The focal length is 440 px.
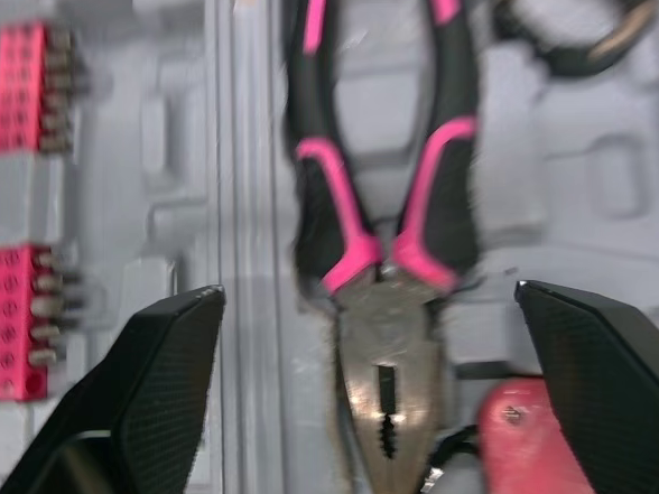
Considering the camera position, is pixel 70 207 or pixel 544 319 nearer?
pixel 544 319

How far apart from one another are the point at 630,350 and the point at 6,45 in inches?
7.68

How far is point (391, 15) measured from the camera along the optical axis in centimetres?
13.9

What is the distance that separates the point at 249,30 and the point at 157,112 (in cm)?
4.0

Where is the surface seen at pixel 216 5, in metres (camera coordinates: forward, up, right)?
(0.138, 0.076, -0.035)

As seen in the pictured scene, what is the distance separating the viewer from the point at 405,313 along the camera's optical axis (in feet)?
0.367

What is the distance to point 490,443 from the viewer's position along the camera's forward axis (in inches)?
4.03

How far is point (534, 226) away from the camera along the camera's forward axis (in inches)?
4.59

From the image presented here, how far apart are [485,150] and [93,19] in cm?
13.9

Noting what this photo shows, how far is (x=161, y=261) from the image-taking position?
127mm

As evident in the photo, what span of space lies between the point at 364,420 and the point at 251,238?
5.7cm

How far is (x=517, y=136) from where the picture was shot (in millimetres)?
122

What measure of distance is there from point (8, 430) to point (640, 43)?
0.688 ft

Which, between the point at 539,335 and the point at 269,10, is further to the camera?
the point at 269,10

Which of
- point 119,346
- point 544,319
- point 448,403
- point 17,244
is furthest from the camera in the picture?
point 17,244

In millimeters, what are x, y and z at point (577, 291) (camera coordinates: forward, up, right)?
(88, -9, 50)

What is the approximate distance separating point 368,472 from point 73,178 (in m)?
0.128

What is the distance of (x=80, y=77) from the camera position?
156 millimetres

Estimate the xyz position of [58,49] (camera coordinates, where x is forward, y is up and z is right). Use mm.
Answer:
(152, 68, -94)

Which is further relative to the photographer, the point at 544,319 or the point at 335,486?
the point at 335,486

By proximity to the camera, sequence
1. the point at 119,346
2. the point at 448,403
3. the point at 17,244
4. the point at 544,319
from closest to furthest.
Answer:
the point at 119,346 < the point at 544,319 < the point at 448,403 < the point at 17,244

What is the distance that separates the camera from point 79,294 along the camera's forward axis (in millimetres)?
140

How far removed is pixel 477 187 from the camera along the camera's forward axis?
0.399 ft
